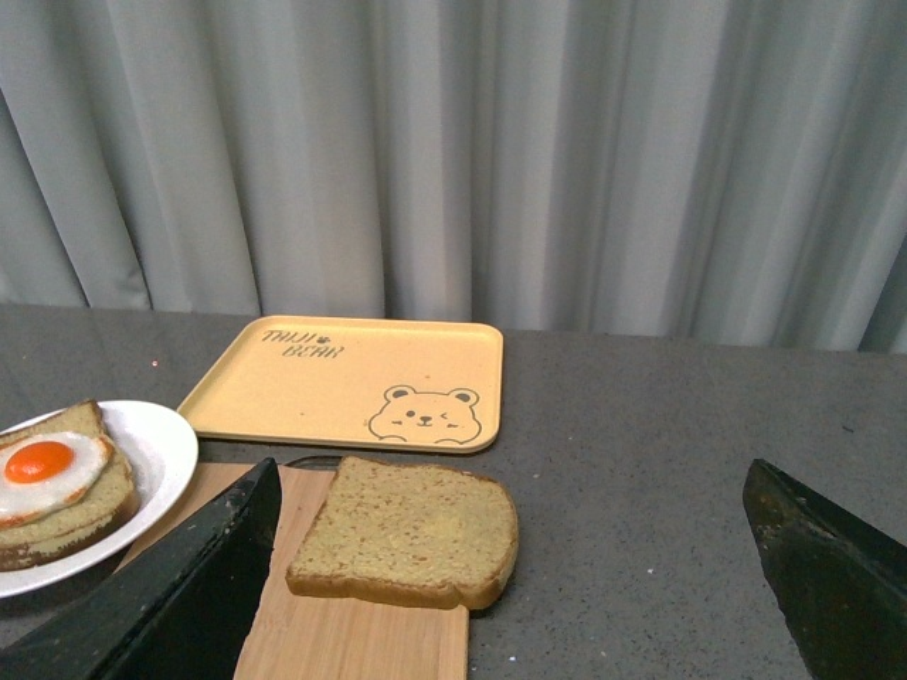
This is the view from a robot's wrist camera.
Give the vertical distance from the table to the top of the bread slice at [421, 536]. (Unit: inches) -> 1.3 in.
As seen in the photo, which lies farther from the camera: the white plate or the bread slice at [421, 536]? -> The white plate.
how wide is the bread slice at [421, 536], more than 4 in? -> Yes.
